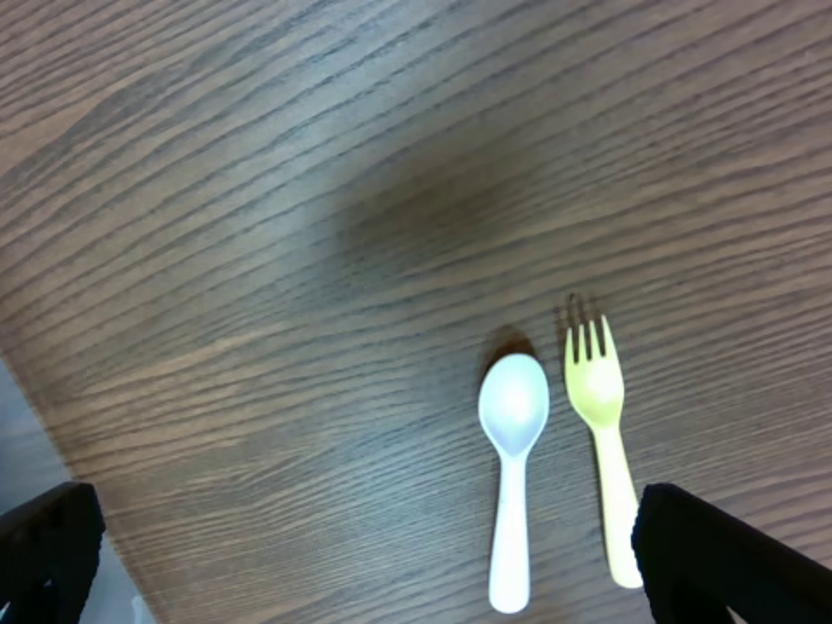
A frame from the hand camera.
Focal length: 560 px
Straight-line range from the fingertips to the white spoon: 17.8 cm.
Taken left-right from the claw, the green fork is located 10.7 cm to the right.
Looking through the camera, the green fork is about 25.7 cm away.
